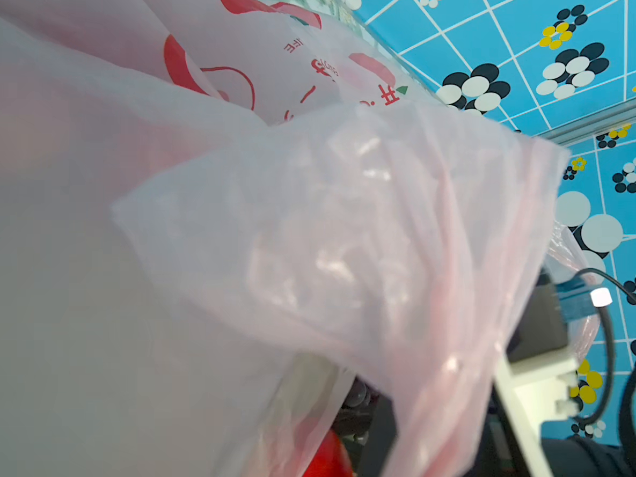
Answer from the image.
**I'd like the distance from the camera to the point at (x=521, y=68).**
about 58.8 centimeters

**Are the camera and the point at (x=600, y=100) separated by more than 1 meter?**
nope

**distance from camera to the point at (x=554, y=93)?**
about 63.3 centimeters

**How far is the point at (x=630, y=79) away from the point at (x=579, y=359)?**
about 74.5 centimeters

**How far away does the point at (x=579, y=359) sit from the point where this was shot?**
about 12.8 centimeters

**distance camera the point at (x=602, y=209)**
about 65.2 centimeters

